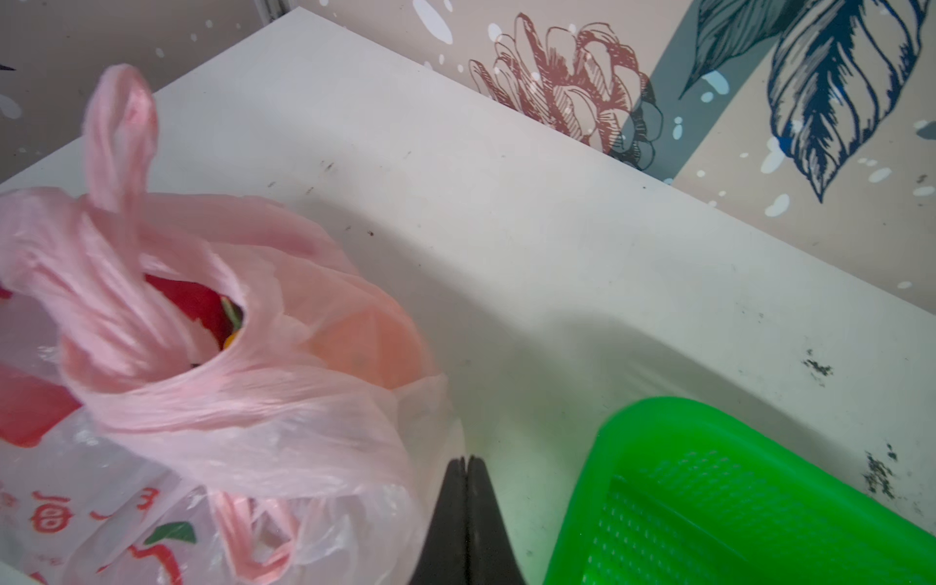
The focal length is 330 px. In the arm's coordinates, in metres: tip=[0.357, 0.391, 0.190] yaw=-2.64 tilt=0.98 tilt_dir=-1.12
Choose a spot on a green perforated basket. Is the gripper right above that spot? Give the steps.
Green perforated basket: pixel (697, 504)
Spot straight below the gripper: (446, 479)
Error right in the picture ≈ 0.181 m
Error up in the picture ≈ -0.016 m
Picture right, in the arm's axes = (cos(yaw), sin(yaw)) = (cos(-2.64), sin(-2.64)) = (-0.877, -0.481)
Picture up, in the arm's axes = (-sin(yaw), cos(yaw)) = (0.481, -0.877)
Move = error right × picture right + error up × picture up = 0.181 × (-0.877, -0.481) + (-0.016) × (0.481, -0.877) = (-0.166, -0.073) m
Goal = tip + move = (0.357, 0.391) + (-0.166, -0.073) = (0.191, 0.318) m
Distance to move = √((-0.166)² + (-0.073)²) = 0.181 m
Lined up (within 0.02 m)? 0.181 ≥ 0.02, so no
